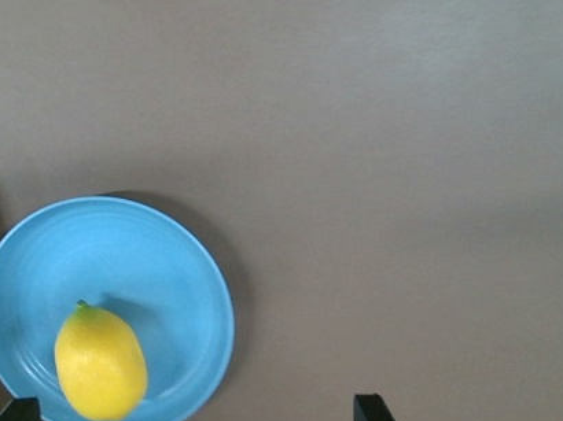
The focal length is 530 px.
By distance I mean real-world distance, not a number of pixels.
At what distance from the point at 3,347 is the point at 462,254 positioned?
36.5 cm

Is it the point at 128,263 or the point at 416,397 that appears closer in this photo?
the point at 128,263

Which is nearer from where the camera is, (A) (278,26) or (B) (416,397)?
(A) (278,26)

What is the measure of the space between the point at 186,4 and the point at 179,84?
5.7 centimetres

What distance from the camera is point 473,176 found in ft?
1.342

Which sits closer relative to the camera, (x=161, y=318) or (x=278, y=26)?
(x=278, y=26)

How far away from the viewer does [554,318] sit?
0.432 m

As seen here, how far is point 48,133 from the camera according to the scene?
15.41 inches

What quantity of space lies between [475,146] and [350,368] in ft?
0.650

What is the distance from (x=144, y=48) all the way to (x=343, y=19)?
146 millimetres

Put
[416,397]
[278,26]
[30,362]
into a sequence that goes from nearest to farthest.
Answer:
1. [278,26]
2. [30,362]
3. [416,397]

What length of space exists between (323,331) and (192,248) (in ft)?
0.411

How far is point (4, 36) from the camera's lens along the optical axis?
37.7cm

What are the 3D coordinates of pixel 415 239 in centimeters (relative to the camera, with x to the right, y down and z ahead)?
(10.1, 2.2, 41.7)

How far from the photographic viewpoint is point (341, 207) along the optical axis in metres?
0.410

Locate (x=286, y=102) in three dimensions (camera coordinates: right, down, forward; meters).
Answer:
(0.003, -0.080, 0.394)

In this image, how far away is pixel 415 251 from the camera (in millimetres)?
418

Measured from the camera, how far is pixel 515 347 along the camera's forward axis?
436 mm

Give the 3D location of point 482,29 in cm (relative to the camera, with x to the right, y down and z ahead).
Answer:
(14.2, -12.9, 38.9)

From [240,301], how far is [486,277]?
191 mm

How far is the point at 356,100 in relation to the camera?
39.6cm

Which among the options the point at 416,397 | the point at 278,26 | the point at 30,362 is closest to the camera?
the point at 278,26

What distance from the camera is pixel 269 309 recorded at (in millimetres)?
424
